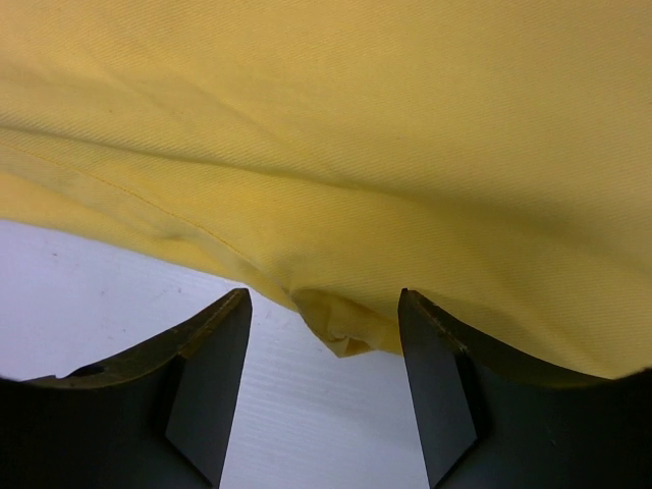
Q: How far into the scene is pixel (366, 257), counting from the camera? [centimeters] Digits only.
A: 17.1
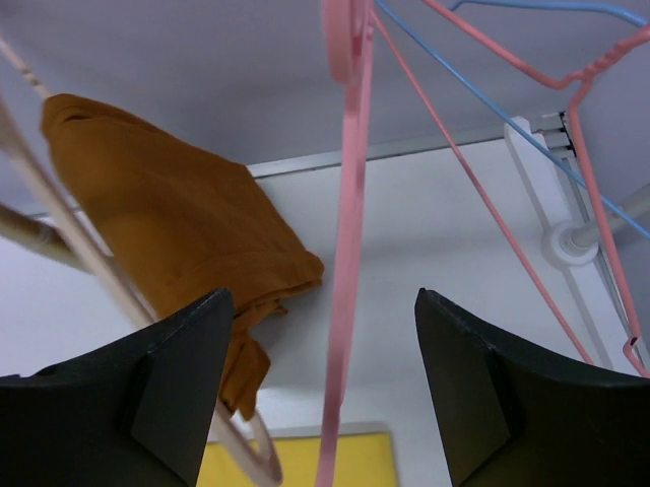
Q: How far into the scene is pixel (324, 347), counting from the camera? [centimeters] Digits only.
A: 49.6
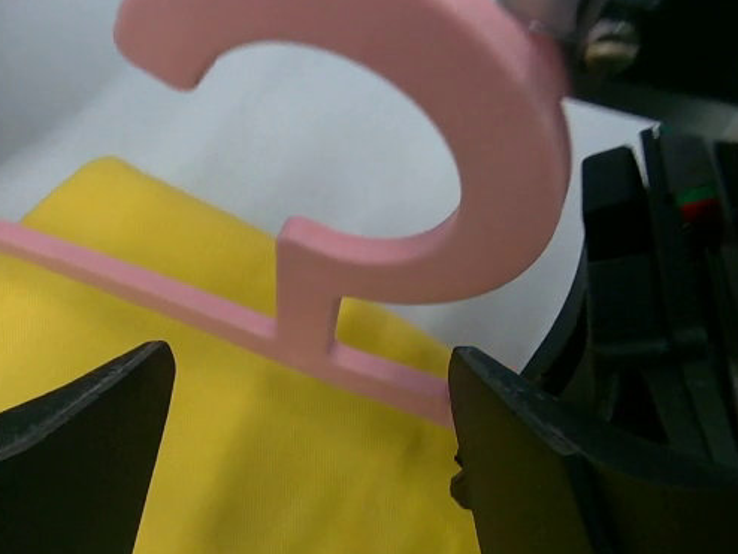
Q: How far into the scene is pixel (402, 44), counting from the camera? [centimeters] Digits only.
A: 8.0
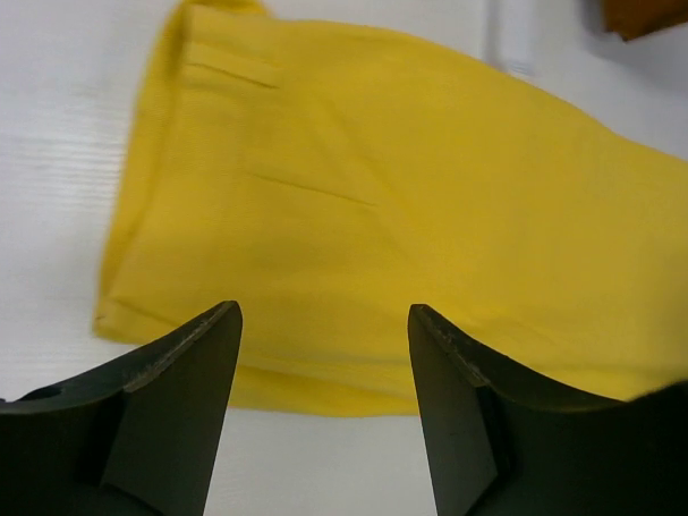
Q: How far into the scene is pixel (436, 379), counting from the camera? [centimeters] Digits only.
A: 10.7
